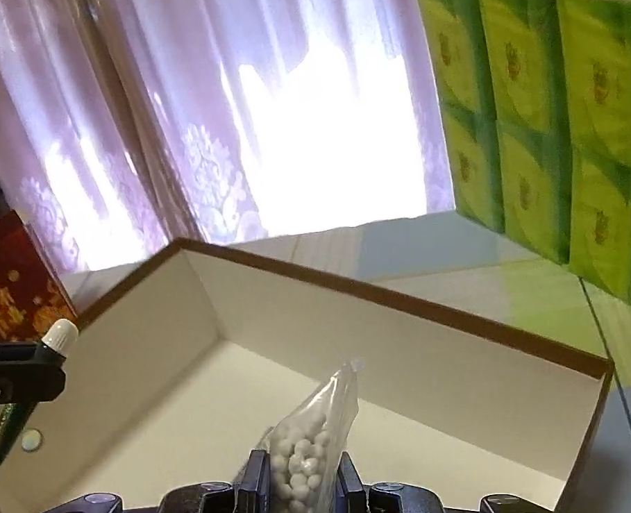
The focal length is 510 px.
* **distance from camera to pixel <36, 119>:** 1.341 metres
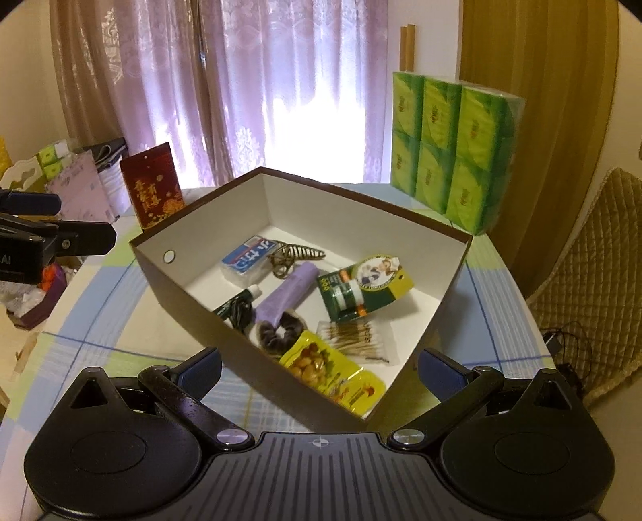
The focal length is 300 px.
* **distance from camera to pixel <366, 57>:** 1.109 metres
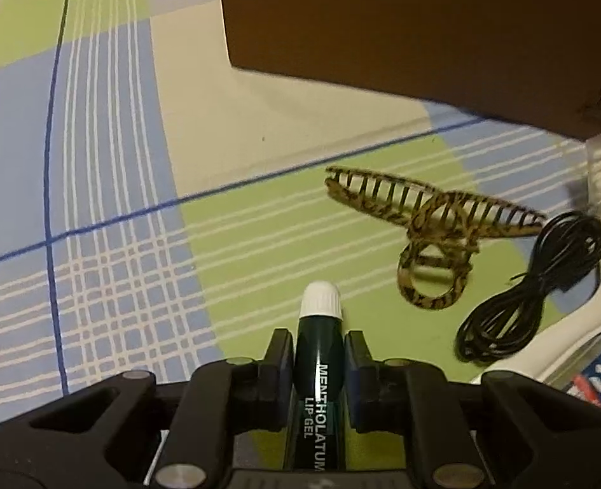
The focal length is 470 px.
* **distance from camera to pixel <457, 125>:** 0.253 metres
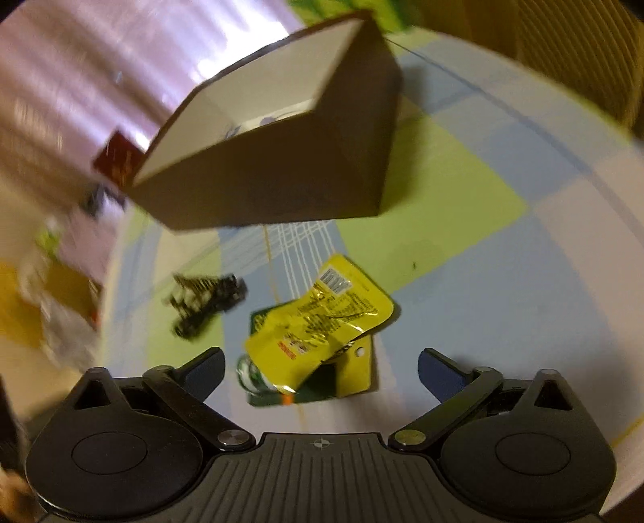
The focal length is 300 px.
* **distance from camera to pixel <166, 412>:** 0.069 metres
